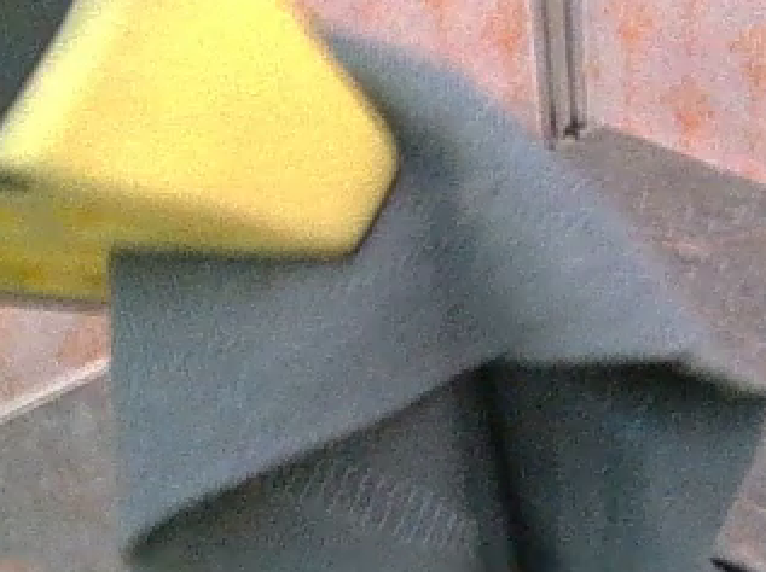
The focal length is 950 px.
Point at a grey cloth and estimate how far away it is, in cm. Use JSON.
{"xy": [443, 462], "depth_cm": 12.3}
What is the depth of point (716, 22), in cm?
74.4
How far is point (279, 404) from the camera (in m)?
0.102
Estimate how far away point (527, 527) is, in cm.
13.7
